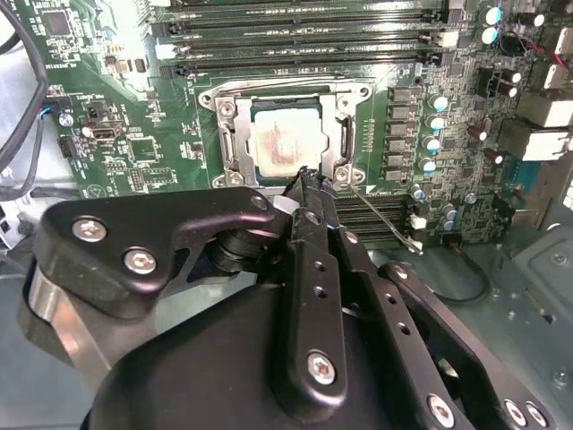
the thin locking lever at (387, 219) ↔ the motherboard at (135, 134) distance (m) ... 0.177
the motherboard at (135, 134) depth (m) ... 0.221
foreground pick, the cpu cover at (345, 134) vs the spot at pixel (356, 387) ... spot at pixel (356, 387)
viewer distance to the thin locking lever at (387, 219) (m) ... 0.251
range to the spot at pixel (432, 305) (m) ... 0.107
the spot at pixel (54, 130) depth value (m) ... 0.232
the spot at pixel (242, 74) camera range (m) ... 0.203
the spot at pixel (356, 387) distance from the cpu cover at (345, 134) (m) ... 0.172
